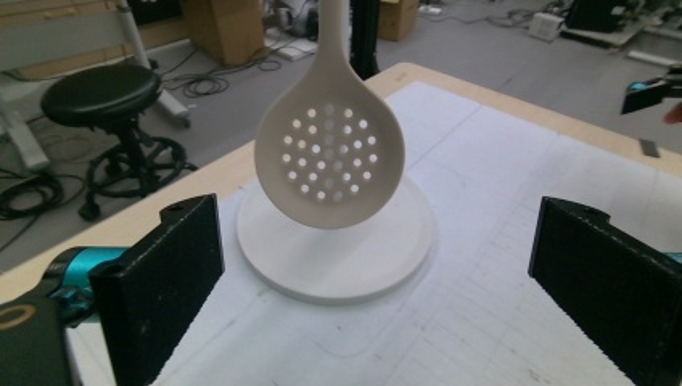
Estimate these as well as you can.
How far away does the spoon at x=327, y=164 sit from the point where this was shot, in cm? 24.4
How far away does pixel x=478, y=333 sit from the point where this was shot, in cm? 29.4
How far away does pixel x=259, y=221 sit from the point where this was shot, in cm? 36.4
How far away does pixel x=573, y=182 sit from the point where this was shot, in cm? 44.3
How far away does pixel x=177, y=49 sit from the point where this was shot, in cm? 228.6
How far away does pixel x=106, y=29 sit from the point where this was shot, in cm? 155.7
